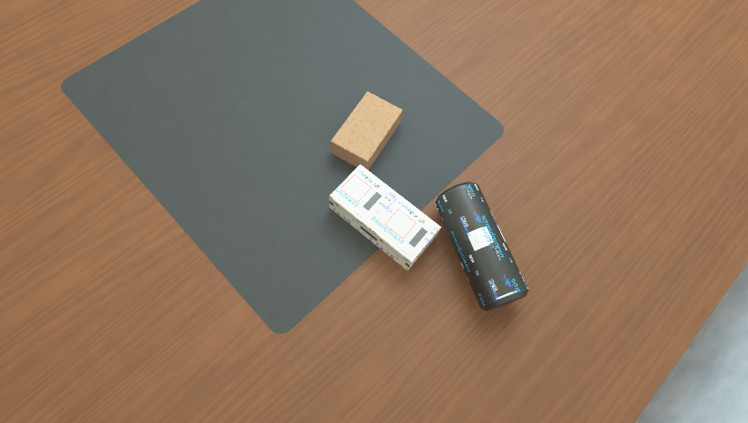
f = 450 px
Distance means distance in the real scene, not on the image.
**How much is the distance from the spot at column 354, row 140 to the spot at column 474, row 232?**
about 18 cm

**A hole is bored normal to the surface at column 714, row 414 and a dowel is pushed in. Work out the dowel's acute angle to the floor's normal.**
about 90°

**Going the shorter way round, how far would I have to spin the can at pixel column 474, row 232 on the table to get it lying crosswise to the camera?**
about 70°

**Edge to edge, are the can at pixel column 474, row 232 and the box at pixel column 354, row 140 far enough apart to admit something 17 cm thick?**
no

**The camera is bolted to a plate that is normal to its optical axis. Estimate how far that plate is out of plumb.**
about 67°

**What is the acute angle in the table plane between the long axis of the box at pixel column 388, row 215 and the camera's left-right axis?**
about 40°

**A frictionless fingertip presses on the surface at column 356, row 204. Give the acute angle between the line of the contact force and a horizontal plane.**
about 90°

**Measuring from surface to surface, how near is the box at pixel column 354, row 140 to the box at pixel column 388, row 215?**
about 1 cm

